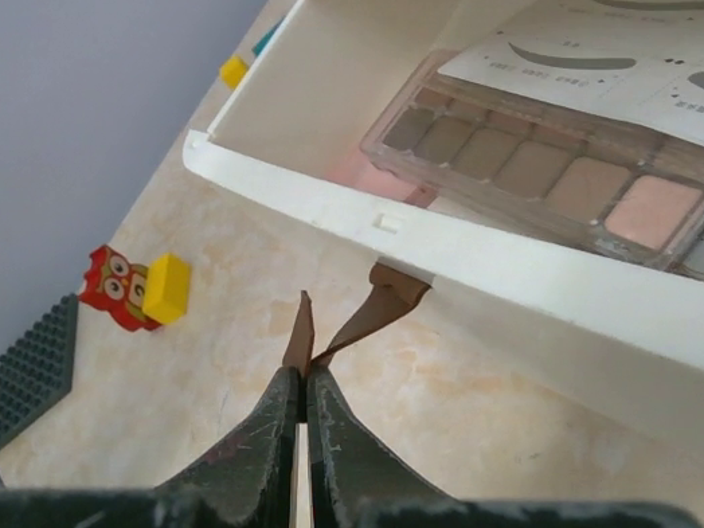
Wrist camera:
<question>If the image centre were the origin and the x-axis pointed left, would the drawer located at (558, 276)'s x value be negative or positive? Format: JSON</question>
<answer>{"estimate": "negative"}</answer>
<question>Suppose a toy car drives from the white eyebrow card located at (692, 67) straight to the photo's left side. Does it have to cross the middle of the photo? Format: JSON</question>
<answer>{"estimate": "yes"}</answer>
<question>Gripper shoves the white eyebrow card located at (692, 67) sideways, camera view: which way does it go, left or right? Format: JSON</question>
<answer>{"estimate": "right"}</answer>
